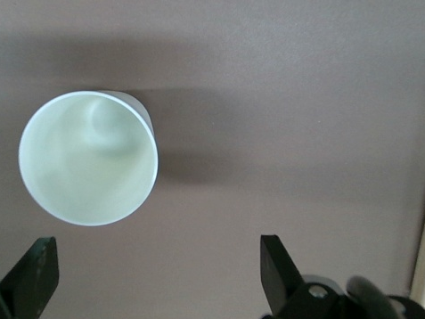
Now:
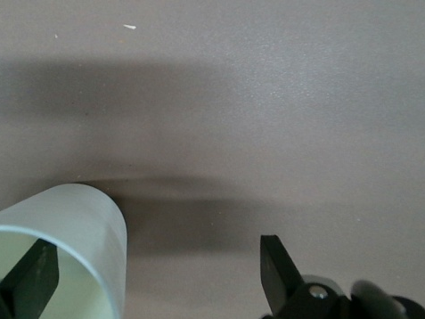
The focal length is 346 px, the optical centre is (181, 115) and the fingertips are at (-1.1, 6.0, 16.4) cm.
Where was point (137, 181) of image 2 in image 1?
[159, 90]
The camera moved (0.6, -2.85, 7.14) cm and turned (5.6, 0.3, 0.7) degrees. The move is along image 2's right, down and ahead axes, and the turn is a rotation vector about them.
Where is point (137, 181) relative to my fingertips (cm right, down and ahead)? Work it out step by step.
Match in image 1: (159, 90)
Lens distortion: small
With the camera's turn undone = (159, 90) rotated by (-5.6, -0.3, -0.7) degrees = (157, 124)
Parallax in y = 124 - 181 = -57 px
Pixels from centre = 124 - 115 = 9 px
Depth = (focal length · move down - pixels from centre · move ahead) / parallax = (346 · (-2.85) - 9 · 7.14) / (-57) = (-986.1 - 64.26) / (-57) = -1050.36 / (-57) = 18.4 cm
Right of the camera = (x - centre x) · depth / focal length = (137 - 181) · 18.4 / 346 = -2.3 cm
Down from the camera = (y - centre y) · depth / focal length = (181 - 115) · 18.4 / 346 = 3.5 cm
From the fingertips = (right, down, depth) - fingertips = (-2.3, 3.5, 18.4) - (-1.1, 6.0, 16.4) = (-1.2, -2.5, 2.0) cm
Between the fingers? no
